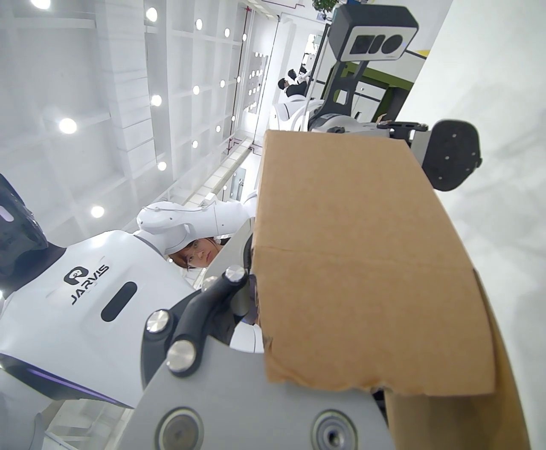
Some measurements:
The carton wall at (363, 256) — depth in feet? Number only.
0.2

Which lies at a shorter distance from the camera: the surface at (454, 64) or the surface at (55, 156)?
surface at (454, 64)

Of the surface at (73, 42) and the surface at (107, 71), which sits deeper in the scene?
surface at (107, 71)

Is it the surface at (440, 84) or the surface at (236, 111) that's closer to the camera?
surface at (440, 84)

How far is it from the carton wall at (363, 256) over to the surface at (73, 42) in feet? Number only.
14.0

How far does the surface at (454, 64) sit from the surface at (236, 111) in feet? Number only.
21.8

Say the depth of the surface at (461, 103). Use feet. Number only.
0.9

